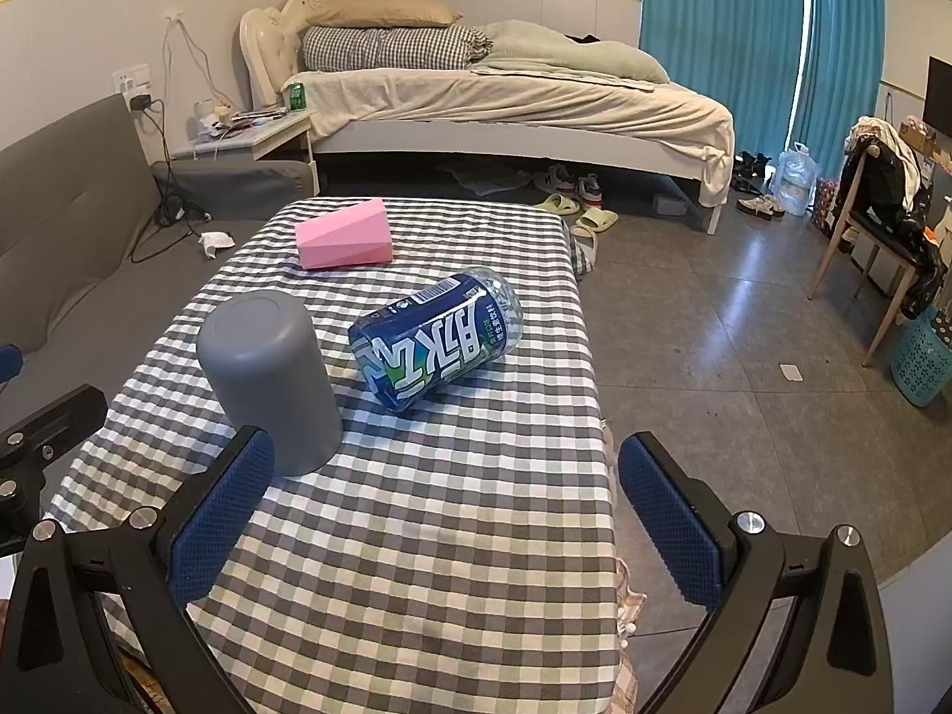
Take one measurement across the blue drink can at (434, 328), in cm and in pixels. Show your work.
True size ~ 6.2 cm
Edge pixels: (415, 293), (461, 375)
Size in pixels = sqrt((461 - 415)**2 + (375 - 293)**2) = 94 px
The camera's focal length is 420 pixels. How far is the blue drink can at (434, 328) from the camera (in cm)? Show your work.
Depth = focal length * true size / size in pixels = 420 * 6.2 / 94 = 27.7 cm
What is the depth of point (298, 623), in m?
0.16
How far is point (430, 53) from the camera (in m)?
1.54
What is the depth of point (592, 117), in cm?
144.3
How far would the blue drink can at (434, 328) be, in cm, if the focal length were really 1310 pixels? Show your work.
Depth = focal length * true size / size in pixels = 1310 * 6.2 / 94 = 86.4 cm
